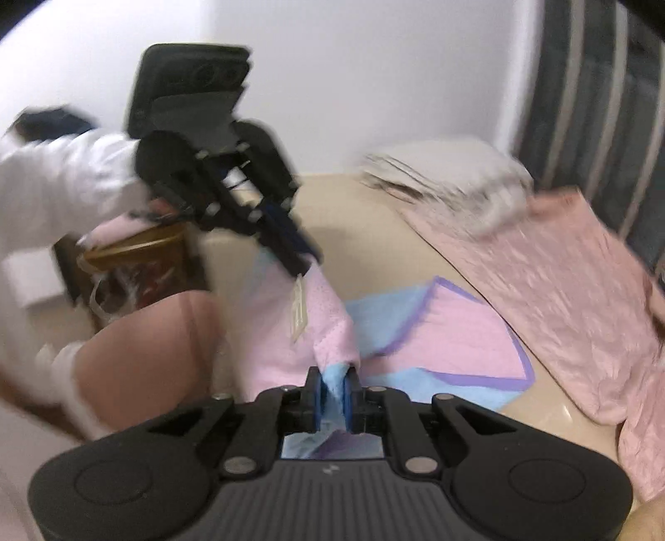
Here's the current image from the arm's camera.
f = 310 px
What's the depth of pixel (x=572, y=402) in this frame? [cm] Answer: ~24.0 cm
Camera distance of pixel (x=486, y=377)? [cm] Answer: ~26.3 cm
Please determine how far apart pixel (x=458, y=58) and pixel (x=469, y=247) are. [cm] Answer: ~59.9 cm
Estimate the distance from the camera to pixel (x=417, y=435). [cm] Answer: ~6.9 cm
What depth would a depth sensor at the camera report for pixel (x=458, y=58)? [cm] Answer: ~58.4 cm
For pixel (x=285, y=125) and pixel (x=469, y=247), how much farther from the camera is the first? [cm] Answer: ~13.0 cm
How far is it from pixel (x=215, y=112) over to pixel (x=486, y=377)? [cm] Answer: ~32.8 cm
Estimate depth: pixel (x=215, y=112). [cm] Answer: ~19.4 cm
